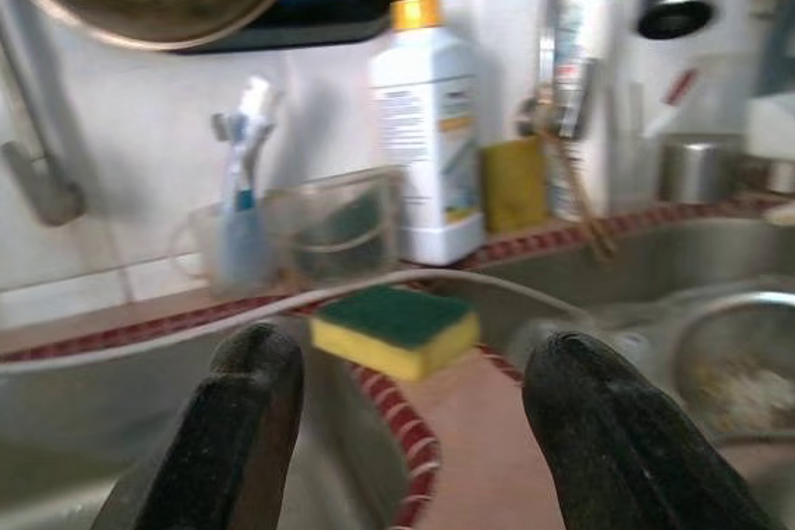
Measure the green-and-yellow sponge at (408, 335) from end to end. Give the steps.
Actual size ≈ 11.1 cm
Edges: (312, 317), (470, 347)
Size in pixels = sqrt((470 - 312)^2 + (347 - 317)^2) = 161 px
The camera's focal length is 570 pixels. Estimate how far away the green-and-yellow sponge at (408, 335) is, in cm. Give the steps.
Distance = focal length * actual size / size in pixels = 570 * 11.1 / 161 = 39.3 cm
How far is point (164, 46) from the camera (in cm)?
45.9
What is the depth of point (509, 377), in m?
0.336
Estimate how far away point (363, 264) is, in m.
0.482
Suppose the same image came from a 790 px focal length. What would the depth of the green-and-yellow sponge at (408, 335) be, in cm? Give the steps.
Distance = focal length * actual size / size in pixels = 790 * 11.1 / 161 = 54.5 cm
